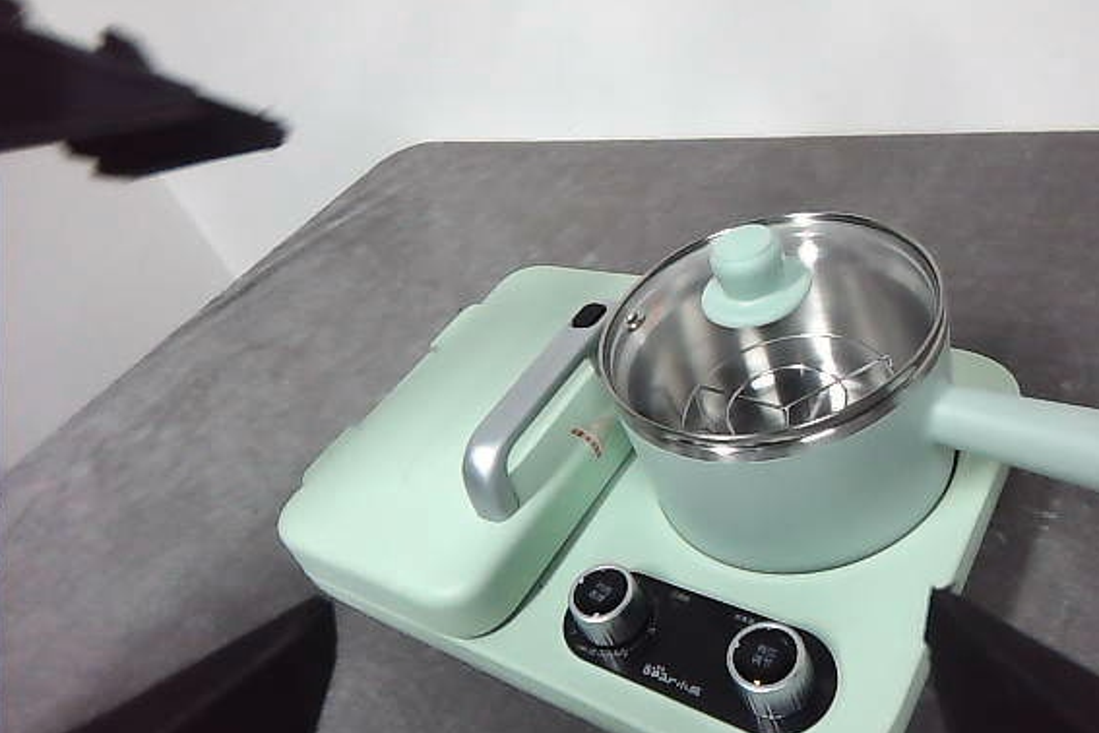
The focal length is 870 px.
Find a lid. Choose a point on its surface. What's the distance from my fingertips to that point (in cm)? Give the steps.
Where the fingertips would meet: pixel (637, 622), depth ≈ 12.3 cm
Lid: pixel (776, 336), depth ≈ 39.9 cm
Ahead = object depth - fingertip depth = 39.9 - 12.3 = 27.6 cm
Right of the fingertips ≈ 6.6 cm
Down from the fingertips ≈ -6.4 cm
Straight-line distance = √(ahead² + right² + down²) = √(27.6² + 6.6² + (-6.4)²) = 29.1 cm
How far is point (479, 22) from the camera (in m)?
0.92
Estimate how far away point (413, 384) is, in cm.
55.4
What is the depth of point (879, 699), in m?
0.35
